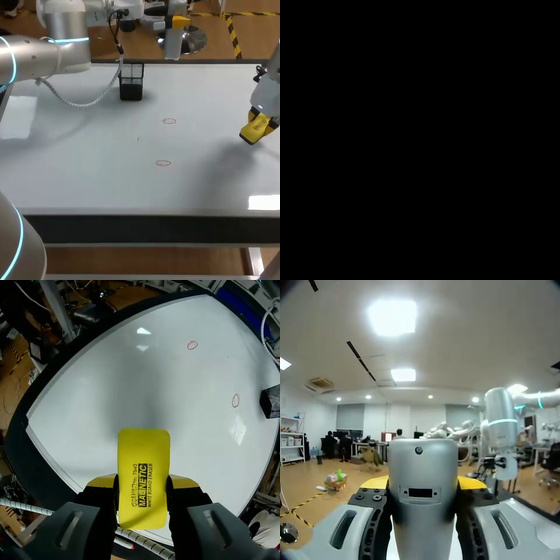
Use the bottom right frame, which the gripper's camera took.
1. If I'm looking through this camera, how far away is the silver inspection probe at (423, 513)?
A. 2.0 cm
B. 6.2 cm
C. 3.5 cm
B
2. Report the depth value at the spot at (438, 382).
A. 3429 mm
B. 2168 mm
A
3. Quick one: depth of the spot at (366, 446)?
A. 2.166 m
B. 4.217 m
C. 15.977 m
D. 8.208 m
B
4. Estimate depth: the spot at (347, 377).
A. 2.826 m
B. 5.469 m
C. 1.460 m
A
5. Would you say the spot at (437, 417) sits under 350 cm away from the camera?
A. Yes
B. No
B
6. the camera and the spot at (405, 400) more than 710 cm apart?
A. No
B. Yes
A
